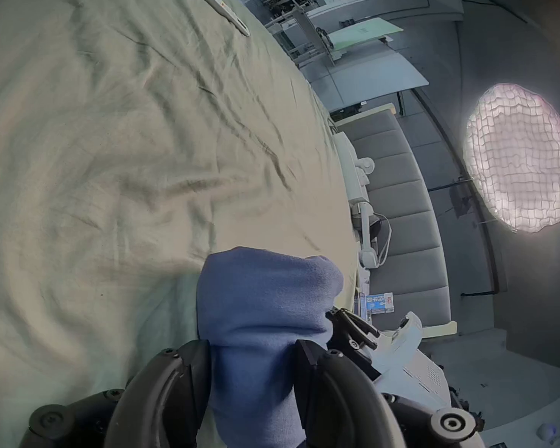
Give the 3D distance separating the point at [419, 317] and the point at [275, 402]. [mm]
872 mm.
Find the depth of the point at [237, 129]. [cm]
23.7 cm.
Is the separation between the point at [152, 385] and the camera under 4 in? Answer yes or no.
Yes.
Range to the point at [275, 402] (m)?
0.087 m.
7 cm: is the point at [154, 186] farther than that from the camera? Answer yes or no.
Yes.
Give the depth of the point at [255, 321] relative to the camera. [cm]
10.3 cm.
